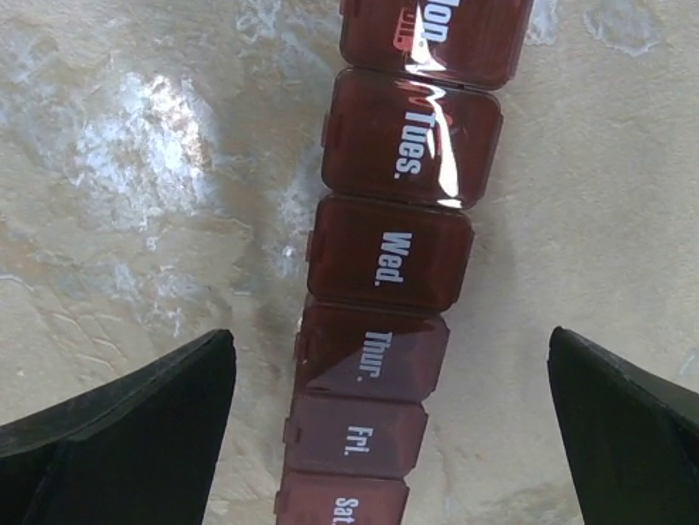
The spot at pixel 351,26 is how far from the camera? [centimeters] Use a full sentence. Measured from the camera, the spot at pixel 351,26 is 11.7 centimeters away.
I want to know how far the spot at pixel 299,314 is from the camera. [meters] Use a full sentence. The distance between the lens and the spot at pixel 299,314 is 0.170 meters.
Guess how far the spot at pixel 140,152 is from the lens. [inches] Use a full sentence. In camera coordinates, the spot at pixel 140,152 has a depth of 5.9 inches.
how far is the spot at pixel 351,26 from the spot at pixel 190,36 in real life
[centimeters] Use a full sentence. As the crow flies, the spot at pixel 190,36 to the spot at pixel 351,26 is 4.6 centimeters.
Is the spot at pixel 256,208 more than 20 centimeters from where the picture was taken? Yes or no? no
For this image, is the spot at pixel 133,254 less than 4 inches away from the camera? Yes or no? no
